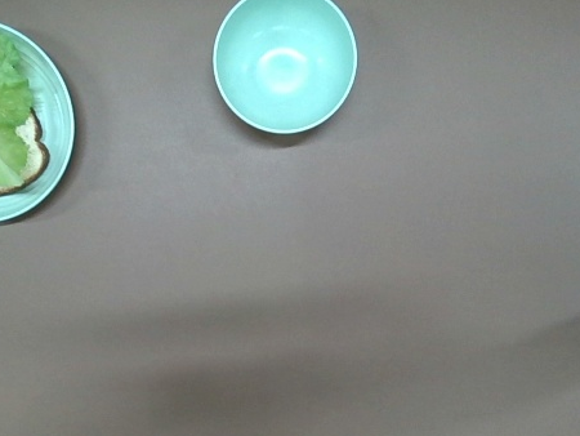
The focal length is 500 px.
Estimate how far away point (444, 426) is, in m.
0.57
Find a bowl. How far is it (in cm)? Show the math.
Pixel: (285, 43)
Endpoints: (213, 59), (356, 59)
Size in the image = 356 - 213 = 143 px
True size ~ 13.5 cm
Depth = focal length * true size / size in the image = 500 * 13.5 / 143 = 47.2 cm
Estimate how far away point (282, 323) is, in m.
0.55
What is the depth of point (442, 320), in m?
0.56
